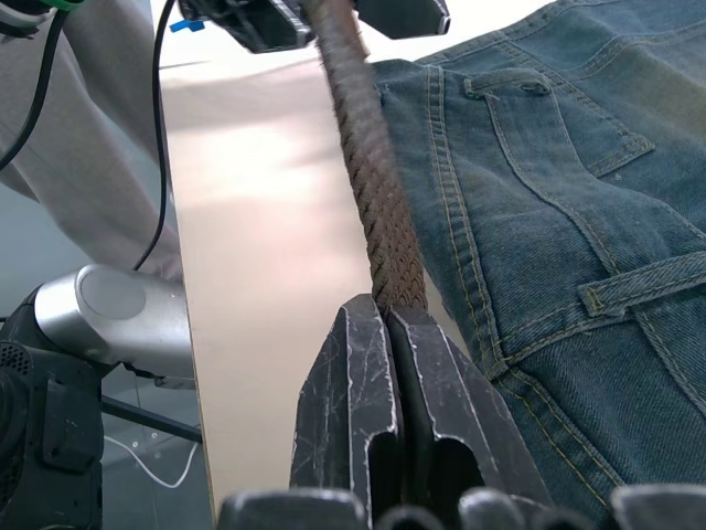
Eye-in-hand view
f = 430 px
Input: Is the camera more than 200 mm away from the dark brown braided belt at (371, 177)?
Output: No
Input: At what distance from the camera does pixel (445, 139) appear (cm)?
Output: Depth: 25.1 cm.
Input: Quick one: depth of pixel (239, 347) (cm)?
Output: About 20.9 cm from the camera.
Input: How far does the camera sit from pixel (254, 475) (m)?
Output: About 0.176 m.
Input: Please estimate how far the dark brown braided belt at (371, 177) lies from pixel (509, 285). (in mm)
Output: Roughly 107 mm in a straight line.
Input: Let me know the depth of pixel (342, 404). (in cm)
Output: Estimated at 6.1 cm.
